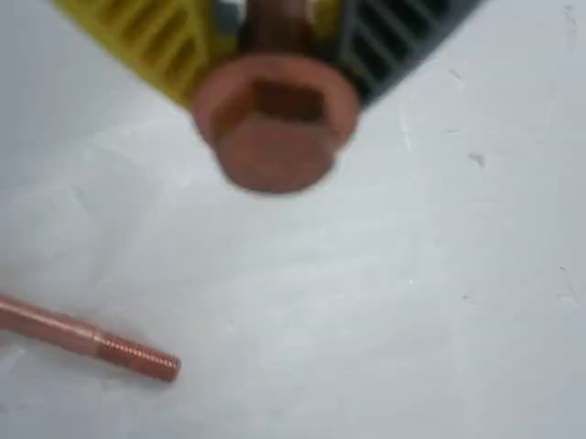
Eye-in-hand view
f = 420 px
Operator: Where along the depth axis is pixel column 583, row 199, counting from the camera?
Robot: 9.8 in
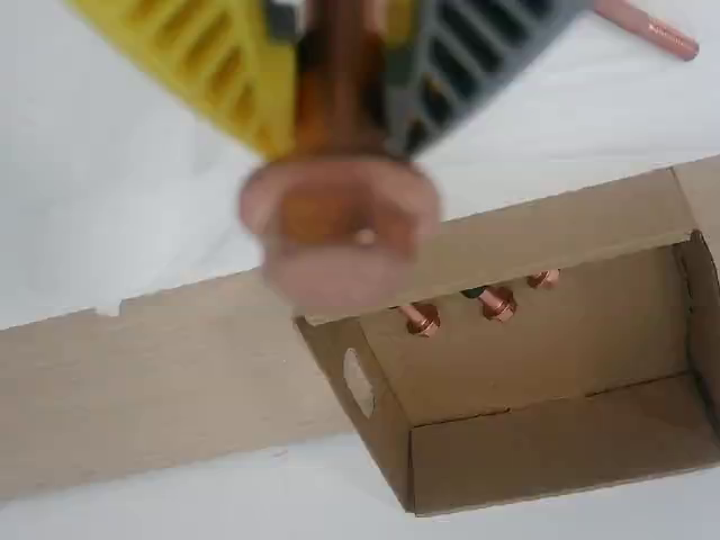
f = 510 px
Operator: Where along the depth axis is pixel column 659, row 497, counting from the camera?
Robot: 14.3 in
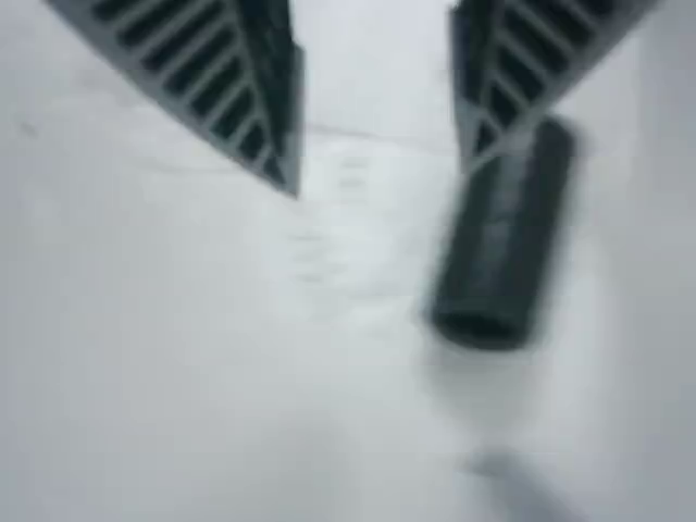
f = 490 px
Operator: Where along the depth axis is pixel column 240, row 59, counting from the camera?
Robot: 3.0 in
